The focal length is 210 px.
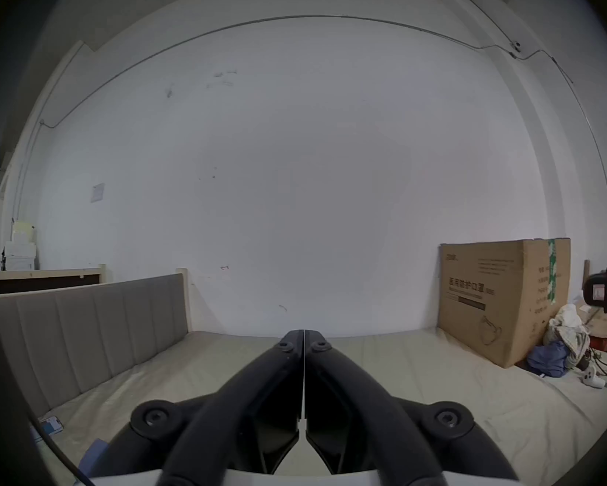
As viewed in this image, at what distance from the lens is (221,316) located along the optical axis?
3.706 feet

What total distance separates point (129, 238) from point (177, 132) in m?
0.85

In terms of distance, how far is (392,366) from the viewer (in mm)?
694

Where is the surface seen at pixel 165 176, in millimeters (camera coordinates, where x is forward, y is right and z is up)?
(1192, -949, 457)

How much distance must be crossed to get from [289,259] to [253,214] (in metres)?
0.32

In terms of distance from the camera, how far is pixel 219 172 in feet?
3.84

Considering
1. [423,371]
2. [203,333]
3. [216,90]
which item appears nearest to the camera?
[423,371]

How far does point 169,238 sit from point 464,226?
6.180ft

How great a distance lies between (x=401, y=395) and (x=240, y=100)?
1786 millimetres

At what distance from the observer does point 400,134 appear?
1117 mm

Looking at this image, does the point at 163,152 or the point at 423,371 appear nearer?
the point at 423,371

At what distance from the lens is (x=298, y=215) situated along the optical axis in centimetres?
113.2

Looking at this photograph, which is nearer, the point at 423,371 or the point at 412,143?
the point at 423,371

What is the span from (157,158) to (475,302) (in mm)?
2119

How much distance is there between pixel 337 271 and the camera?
1.11 m

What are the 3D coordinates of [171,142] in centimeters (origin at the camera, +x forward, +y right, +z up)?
(120.4, -95.4, 72.9)

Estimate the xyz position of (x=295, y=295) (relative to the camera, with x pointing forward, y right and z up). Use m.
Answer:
(1.115, -0.044, -0.286)

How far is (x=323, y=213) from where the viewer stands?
1.13m

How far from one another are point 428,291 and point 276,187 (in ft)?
3.51

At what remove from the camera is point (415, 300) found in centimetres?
107.8

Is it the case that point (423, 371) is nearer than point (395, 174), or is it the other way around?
point (423, 371)

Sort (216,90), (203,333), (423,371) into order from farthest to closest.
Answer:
(216,90) > (203,333) > (423,371)

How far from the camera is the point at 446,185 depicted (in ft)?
3.58
